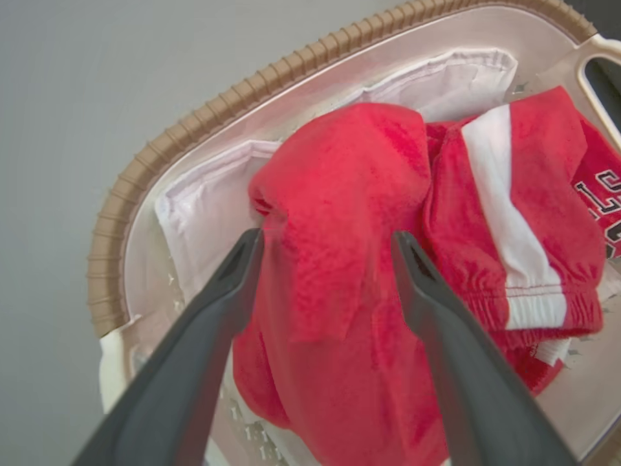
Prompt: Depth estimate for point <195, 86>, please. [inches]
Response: about 10.9 inches

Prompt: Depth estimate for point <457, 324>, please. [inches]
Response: about 2.8 inches

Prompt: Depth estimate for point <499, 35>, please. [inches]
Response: about 7.4 inches

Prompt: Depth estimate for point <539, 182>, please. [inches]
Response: about 6.2 inches

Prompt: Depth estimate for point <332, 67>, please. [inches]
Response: about 6.0 inches

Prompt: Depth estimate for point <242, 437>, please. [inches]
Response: about 5.6 inches

